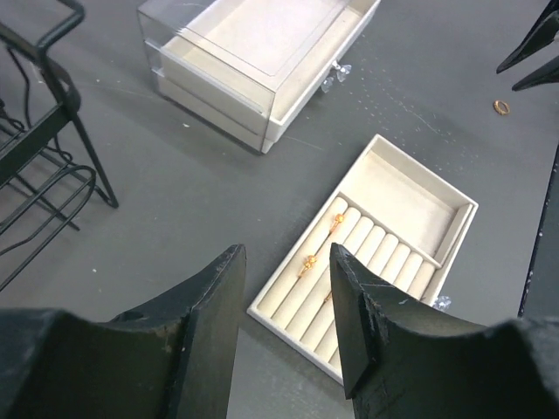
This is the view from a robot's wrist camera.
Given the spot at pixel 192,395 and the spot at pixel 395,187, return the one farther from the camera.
the spot at pixel 395,187
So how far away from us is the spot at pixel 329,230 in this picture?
33.0 centimeters
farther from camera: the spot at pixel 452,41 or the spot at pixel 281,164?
the spot at pixel 452,41
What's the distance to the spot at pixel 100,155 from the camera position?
33.3 centimeters
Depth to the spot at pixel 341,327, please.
11.9 centimeters
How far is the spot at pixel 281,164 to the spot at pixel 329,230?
9.0 centimeters
